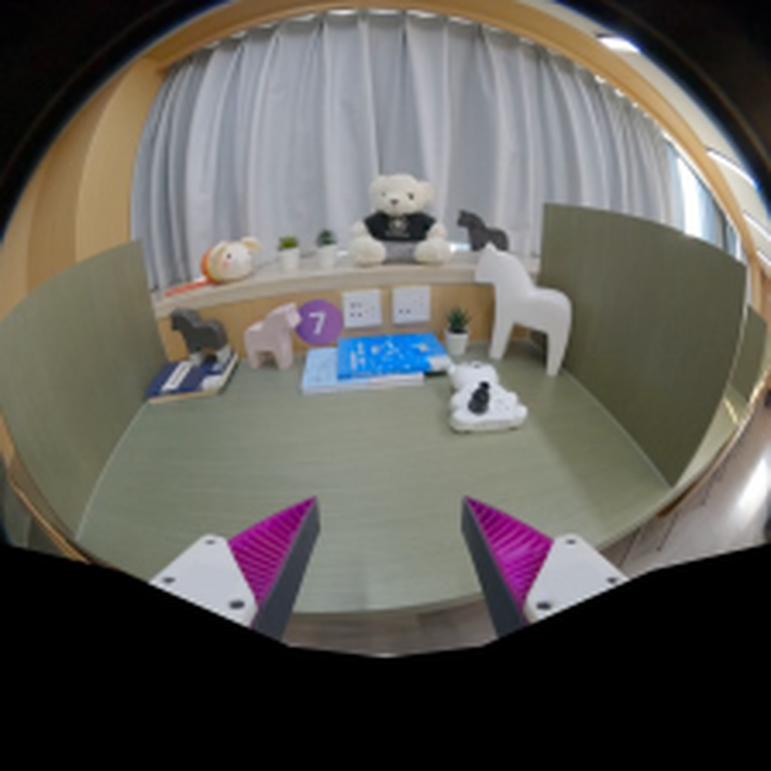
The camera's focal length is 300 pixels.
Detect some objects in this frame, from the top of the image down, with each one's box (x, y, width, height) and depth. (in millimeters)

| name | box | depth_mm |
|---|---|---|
| white plush toy | [348, 176, 103, 89] | 610 |
| black horse figurine | [458, 210, 51, 41] | 690 |
| small potted plant | [317, 231, 20, 37] | 685 |
| white orange plush toy | [165, 237, 97, 59] | 642 |
| small potted plant | [279, 237, 20, 35] | 713 |
| white horse figurine | [475, 244, 96, 131] | 588 |
| white wall socket | [392, 286, 38, 38] | 696 |
| white wall socket | [344, 289, 38, 38] | 687 |
| purple round sign | [296, 299, 48, 45] | 697 |
| pink horse figurine | [244, 303, 55, 65] | 626 |
| small potted plant | [444, 306, 28, 49] | 679 |
| black horse figurine | [172, 310, 59, 48] | 601 |
| blue book | [337, 334, 114, 48] | 659 |
| light blue book | [299, 348, 124, 44] | 660 |
| blue book | [145, 355, 92, 48] | 600 |
| white plush toy | [447, 361, 80, 69] | 448 |

